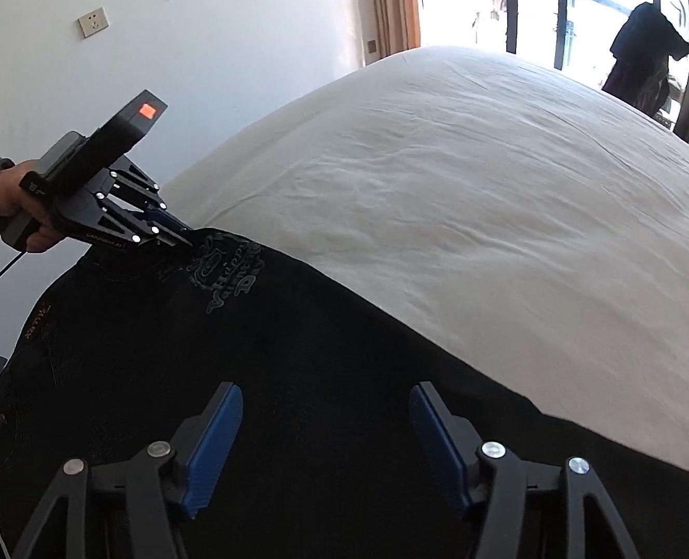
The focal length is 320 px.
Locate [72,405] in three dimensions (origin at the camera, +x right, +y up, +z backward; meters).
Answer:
(-0.224, -0.100, -0.176)

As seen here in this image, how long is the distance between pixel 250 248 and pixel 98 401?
0.597 ft

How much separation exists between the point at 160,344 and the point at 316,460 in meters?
0.145

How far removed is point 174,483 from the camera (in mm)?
60

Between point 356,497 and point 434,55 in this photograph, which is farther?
point 434,55

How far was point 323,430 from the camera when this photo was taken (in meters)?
0.169

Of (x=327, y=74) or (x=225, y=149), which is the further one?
(x=327, y=74)

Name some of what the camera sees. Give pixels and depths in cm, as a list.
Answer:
- pants [272,359]: 20.0 cm

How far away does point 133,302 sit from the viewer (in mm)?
233

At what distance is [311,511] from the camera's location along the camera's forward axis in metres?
0.139

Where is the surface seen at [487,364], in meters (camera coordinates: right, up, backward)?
(0.097, -0.056, -0.195)

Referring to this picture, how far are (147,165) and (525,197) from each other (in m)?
1.085

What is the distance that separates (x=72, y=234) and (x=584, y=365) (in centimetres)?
40.7

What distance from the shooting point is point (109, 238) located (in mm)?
206

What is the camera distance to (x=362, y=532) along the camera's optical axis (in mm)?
131

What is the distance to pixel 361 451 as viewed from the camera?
0.161 meters

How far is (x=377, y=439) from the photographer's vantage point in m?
0.165

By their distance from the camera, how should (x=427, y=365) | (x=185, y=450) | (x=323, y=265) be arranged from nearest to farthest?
1. (x=185, y=450)
2. (x=427, y=365)
3. (x=323, y=265)
